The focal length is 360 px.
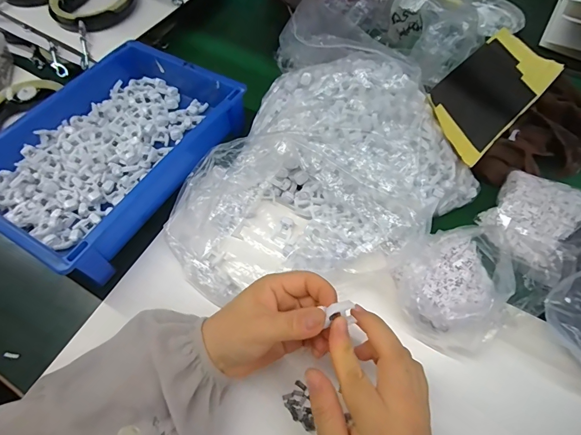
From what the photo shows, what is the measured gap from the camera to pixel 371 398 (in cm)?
23.7

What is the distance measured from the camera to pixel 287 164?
0.422 m

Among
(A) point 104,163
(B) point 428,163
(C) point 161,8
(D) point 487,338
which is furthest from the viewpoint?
(C) point 161,8

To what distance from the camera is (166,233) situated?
389 mm

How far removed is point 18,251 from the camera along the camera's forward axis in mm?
423

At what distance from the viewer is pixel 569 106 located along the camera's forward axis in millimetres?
468

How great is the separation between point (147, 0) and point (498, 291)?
64.6 cm

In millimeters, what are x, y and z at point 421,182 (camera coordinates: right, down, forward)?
(139, -37, 383)

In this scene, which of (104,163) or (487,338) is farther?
(104,163)

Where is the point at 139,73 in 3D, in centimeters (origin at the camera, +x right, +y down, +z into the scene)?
(-22.4, -21.3, 53.5)

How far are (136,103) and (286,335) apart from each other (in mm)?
406

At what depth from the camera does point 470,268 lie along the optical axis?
1.240 ft

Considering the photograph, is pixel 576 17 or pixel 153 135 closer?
pixel 153 135

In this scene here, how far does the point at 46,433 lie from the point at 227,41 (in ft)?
2.272

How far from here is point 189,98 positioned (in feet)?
1.730

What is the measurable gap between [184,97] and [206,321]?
13.99 inches

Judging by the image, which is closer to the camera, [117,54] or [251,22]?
[117,54]

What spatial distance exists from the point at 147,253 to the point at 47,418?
0.183 meters

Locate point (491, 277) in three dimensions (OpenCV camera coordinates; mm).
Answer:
(203, 61, 365)

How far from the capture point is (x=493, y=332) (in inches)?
13.35

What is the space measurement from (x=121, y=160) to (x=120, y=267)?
0.440 ft

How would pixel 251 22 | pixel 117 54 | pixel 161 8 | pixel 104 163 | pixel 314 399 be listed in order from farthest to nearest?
1. pixel 251 22
2. pixel 161 8
3. pixel 117 54
4. pixel 104 163
5. pixel 314 399

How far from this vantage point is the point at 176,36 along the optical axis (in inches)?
25.08
